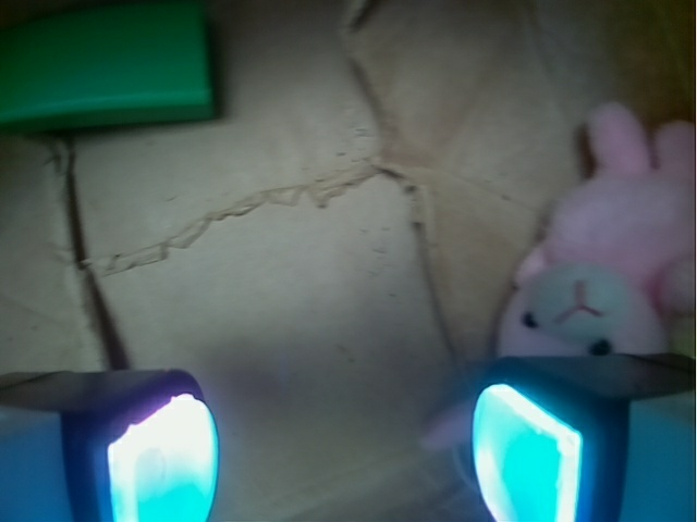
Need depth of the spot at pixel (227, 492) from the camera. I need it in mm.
111 mm
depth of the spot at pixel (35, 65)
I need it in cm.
9.3 cm
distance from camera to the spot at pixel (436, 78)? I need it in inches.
4.4 in
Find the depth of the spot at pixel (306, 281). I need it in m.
0.113 m
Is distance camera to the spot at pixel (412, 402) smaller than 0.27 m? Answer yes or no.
Yes
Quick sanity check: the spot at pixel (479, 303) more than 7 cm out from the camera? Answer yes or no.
Yes
